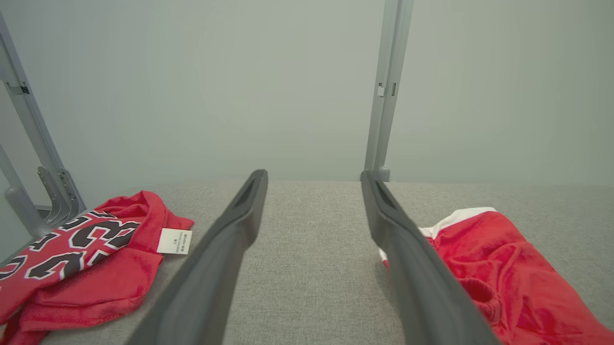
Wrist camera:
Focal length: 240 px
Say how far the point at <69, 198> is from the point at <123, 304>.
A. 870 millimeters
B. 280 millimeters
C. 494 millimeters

A. 870 millimeters

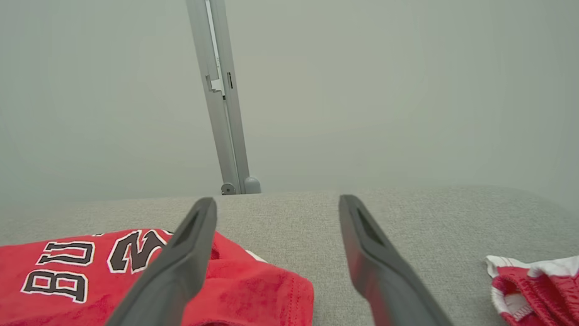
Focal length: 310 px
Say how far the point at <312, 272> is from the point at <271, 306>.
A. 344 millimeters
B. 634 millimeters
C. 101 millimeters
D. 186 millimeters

C. 101 millimeters

